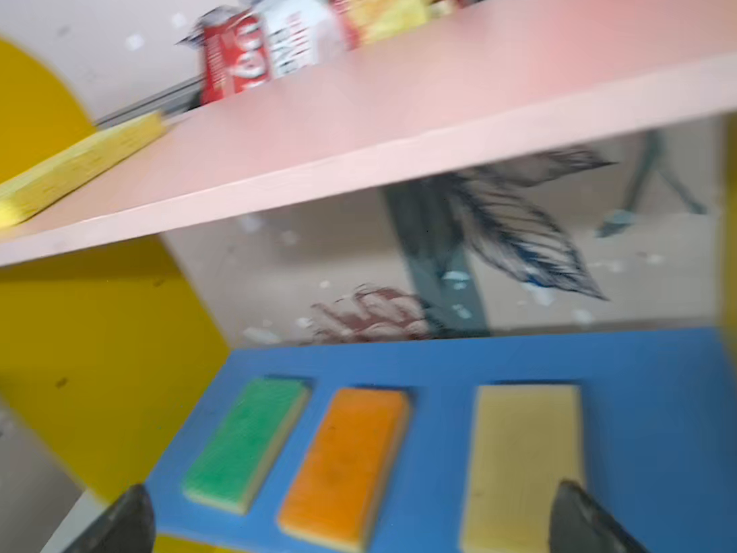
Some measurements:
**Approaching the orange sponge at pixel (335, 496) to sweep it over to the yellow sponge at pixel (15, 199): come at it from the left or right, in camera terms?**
Right

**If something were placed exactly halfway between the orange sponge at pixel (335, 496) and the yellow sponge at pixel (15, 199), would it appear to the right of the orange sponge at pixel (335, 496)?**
No

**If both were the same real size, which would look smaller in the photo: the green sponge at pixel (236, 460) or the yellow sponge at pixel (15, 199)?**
The green sponge

